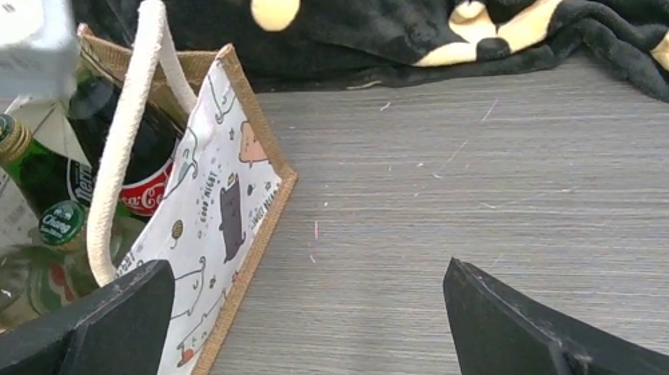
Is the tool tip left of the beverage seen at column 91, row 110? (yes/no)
No
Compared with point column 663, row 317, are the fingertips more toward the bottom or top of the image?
Top
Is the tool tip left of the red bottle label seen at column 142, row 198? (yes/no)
No
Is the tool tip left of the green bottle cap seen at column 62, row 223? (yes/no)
No
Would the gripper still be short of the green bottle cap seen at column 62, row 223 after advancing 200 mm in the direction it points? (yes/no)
No
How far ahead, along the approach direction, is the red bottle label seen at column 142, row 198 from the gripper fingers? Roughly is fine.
5 in
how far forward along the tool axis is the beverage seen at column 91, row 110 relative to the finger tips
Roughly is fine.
5 in
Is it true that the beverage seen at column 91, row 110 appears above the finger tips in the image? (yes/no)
Yes
